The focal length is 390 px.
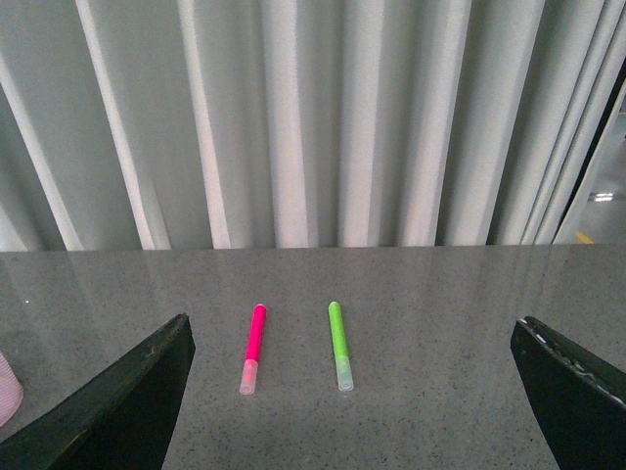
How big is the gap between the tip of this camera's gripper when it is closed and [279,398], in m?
0.34

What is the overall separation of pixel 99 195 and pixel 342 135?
425mm

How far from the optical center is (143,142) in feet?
1.93

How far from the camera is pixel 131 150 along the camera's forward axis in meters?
0.58

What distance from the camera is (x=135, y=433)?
74 mm

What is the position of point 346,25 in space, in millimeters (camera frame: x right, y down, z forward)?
(45, -291, 527)

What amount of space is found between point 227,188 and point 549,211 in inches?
21.00

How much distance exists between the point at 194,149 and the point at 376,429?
48.2cm

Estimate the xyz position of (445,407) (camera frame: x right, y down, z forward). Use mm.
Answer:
(134, 170, 392)

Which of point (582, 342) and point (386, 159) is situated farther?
point (386, 159)

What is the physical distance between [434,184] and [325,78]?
235mm

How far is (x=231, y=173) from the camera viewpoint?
62.3cm

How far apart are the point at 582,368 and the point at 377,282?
0.52 m

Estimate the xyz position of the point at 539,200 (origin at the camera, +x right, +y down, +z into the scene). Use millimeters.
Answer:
(368, -65, 631)

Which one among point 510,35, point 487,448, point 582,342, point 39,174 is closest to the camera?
point 487,448

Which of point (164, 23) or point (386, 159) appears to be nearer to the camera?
point (164, 23)

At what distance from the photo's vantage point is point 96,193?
0.66 meters

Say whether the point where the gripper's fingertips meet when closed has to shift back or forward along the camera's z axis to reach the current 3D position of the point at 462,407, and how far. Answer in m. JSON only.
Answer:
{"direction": "forward", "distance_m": 0.291}

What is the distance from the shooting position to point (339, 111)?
1.983 ft

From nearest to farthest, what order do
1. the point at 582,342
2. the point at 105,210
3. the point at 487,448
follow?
the point at 487,448
the point at 582,342
the point at 105,210

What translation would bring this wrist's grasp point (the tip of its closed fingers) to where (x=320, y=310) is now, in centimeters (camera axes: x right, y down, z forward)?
(0.1, 7.4, 42.9)

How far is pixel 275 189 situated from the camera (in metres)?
0.65

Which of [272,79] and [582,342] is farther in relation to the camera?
[272,79]

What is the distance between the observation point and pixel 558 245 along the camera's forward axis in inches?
26.65

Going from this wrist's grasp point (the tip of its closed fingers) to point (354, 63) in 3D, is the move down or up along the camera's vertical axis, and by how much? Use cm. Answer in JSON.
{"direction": "up", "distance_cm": 26.7}

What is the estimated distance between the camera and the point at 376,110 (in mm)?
554

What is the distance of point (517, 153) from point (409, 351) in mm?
373
